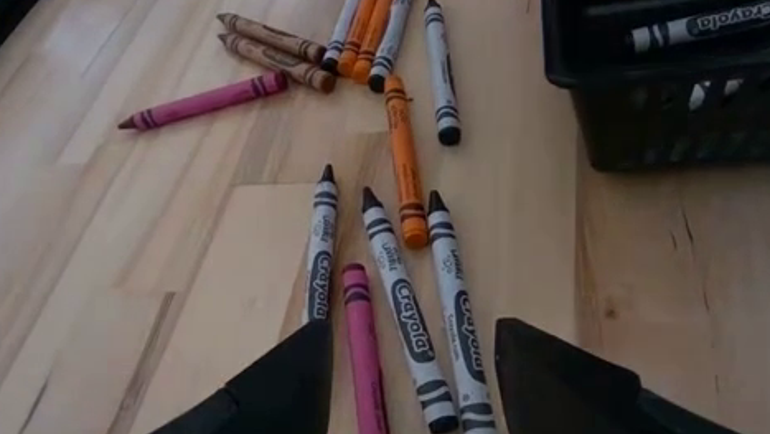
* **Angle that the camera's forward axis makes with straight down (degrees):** 40
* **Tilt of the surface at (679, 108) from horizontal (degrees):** 79
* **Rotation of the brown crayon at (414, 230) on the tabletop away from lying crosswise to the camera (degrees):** 85
